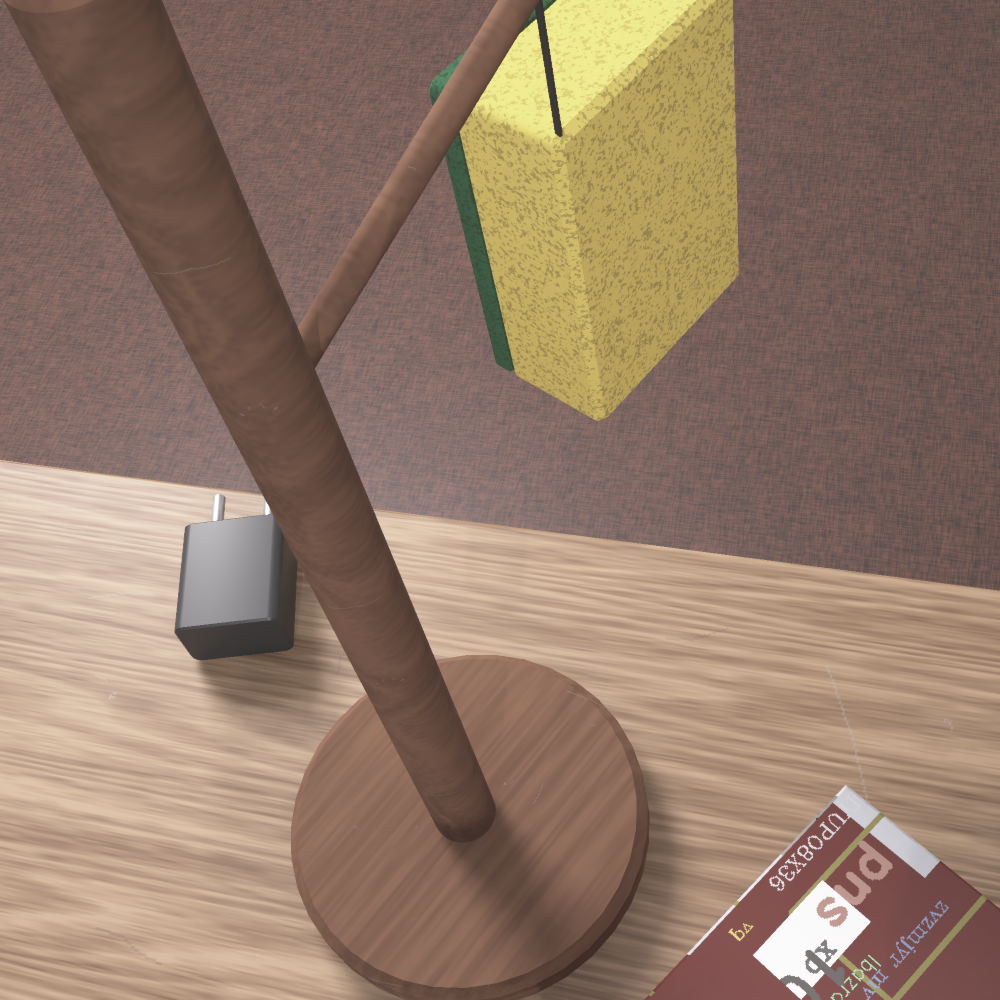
Range to the surface at <476, 361>, in cm? 141.6 centimeters
distance from the sponge at <603, 193> to the plug at <236, 587>, in cm? 21.6 centimeters
Can you tell how far the sponge at <603, 193> is from the camera, in cm? 31.1 centimeters
Looking at this photo, what's the depth of the plug at <236, 587>, in cm? 46.9 centimeters
Which one's further back, the surface at <777, 345> or the surface at <378, 258>? The surface at <777, 345>
